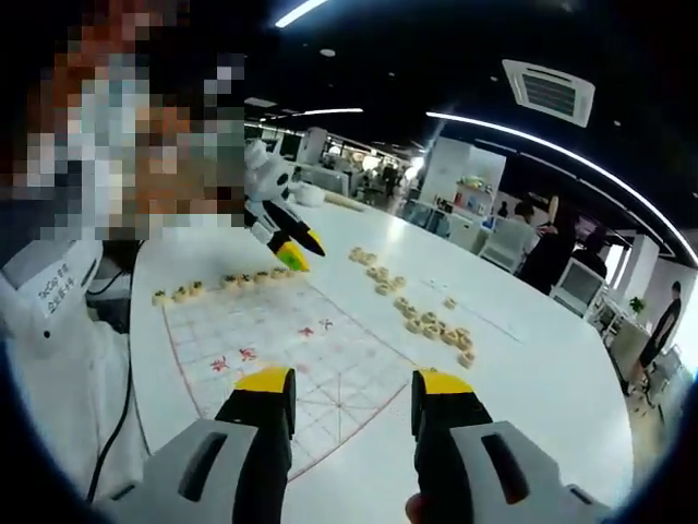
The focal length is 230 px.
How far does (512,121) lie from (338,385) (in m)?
4.301

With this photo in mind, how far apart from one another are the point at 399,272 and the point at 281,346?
377 mm

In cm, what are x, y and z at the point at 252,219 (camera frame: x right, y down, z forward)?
(-14.7, -6.5, 30.9)

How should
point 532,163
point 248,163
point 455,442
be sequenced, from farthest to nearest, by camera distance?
1. point 532,163
2. point 248,163
3. point 455,442

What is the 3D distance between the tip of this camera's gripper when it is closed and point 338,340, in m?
0.177

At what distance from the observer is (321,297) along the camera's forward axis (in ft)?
1.244

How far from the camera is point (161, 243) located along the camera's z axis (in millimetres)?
375

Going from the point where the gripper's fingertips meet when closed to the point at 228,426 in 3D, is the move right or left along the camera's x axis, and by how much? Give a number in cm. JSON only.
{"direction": "left", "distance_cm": 5.2}

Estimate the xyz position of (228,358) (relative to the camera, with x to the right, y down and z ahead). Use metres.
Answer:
(-0.138, 0.104, 0.213)

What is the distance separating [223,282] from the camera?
12.54 inches

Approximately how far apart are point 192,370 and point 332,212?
2.940 ft

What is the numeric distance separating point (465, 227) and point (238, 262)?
3392mm

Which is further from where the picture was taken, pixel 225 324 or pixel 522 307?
pixel 522 307

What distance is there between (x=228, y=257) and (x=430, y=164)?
16.793ft

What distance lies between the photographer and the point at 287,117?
4.657 meters

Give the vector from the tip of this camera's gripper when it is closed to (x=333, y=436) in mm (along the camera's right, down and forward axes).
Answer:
(-30, 102, 41)

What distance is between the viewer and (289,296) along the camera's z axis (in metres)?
0.356

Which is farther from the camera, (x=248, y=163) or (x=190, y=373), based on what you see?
(x=248, y=163)

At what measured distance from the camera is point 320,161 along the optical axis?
5.014m

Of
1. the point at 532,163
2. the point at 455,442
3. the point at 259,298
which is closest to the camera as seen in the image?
the point at 455,442

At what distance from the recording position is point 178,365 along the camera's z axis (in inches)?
6.93

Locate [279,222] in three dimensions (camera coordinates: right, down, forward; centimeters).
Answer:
(-11.7, -6.8, 35.0)

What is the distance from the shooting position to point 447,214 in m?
3.295

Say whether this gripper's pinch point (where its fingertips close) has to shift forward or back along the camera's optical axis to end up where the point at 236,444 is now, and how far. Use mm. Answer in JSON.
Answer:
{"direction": "back", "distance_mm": 83}

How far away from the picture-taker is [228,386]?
182 mm

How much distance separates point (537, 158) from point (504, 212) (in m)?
1.587

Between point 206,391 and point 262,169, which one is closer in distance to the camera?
point 206,391
